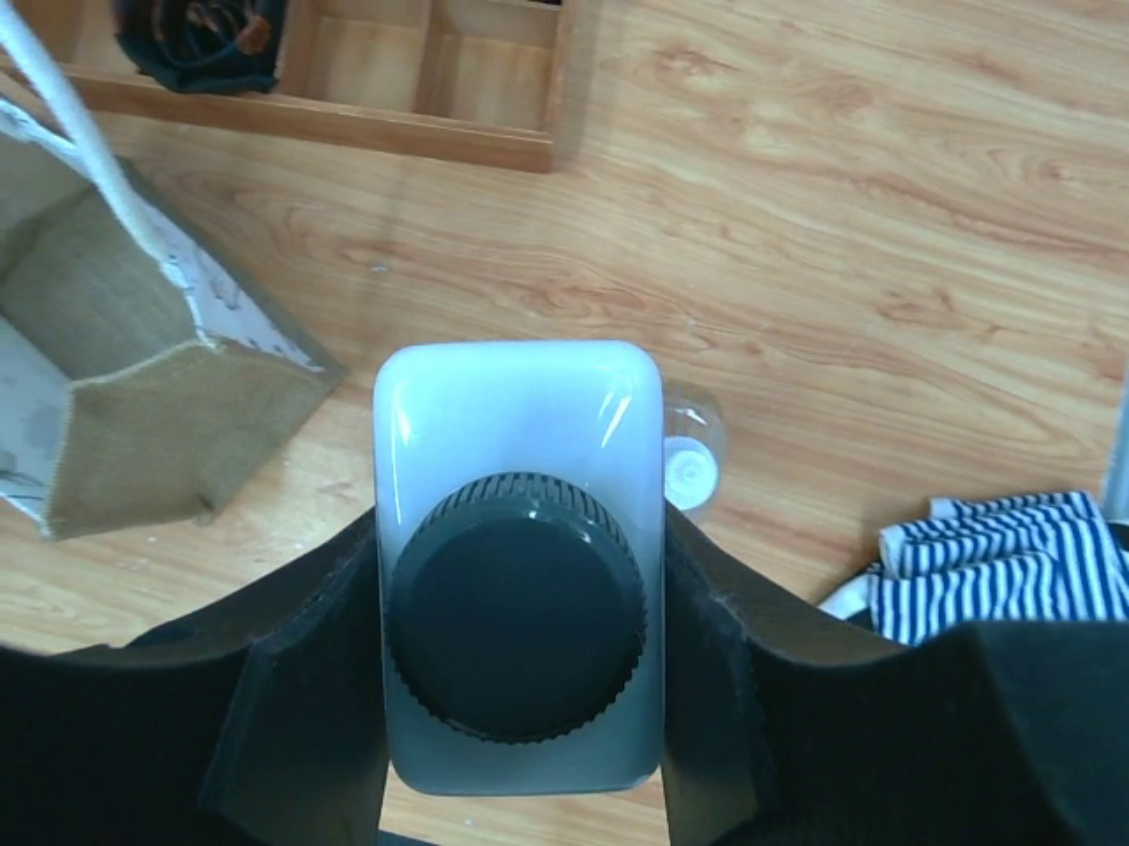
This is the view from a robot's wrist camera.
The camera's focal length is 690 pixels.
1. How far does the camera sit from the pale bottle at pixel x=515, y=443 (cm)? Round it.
It's about 10 centimetres away.
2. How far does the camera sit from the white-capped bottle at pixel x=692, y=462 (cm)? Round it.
It's about 27 centimetres away.
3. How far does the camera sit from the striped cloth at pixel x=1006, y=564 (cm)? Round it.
It's about 41 centimetres away.
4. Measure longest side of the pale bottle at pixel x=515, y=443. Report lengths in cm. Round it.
7 centimetres or so.
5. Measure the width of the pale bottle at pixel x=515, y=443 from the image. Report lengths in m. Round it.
0.04 metres, roughly.
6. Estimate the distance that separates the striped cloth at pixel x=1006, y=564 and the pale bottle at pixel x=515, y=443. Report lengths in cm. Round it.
They're about 42 centimetres apart.
